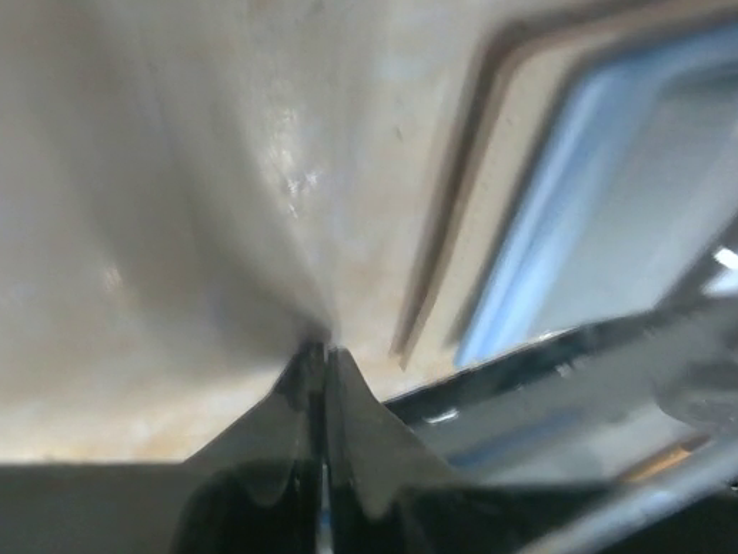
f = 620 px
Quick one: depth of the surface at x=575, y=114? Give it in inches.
About 4.4 in.

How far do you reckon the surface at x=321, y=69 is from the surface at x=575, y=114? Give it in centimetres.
About 5.2 cm.

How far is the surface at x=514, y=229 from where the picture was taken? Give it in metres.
About 0.137 m.

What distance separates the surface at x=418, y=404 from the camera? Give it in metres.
About 0.231 m.

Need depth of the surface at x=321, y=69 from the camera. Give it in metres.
About 0.083 m.

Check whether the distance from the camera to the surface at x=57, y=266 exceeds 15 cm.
Nope.

